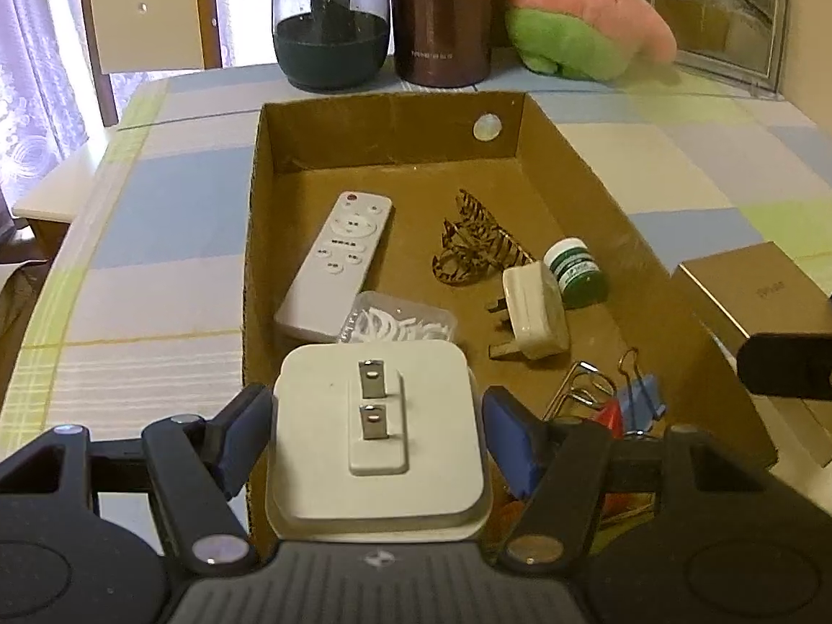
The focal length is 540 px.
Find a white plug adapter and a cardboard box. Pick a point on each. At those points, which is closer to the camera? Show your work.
White plug adapter: at (375, 449), depth ≈ 12.4 cm
Cardboard box: at (411, 150), depth ≈ 42.8 cm
Comparison: 12.4 < 42.8
Answer: white plug adapter
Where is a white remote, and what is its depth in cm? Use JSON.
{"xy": [327, 283], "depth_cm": 30.7}
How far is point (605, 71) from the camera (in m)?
0.54
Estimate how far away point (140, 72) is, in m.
1.16
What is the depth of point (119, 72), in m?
1.17
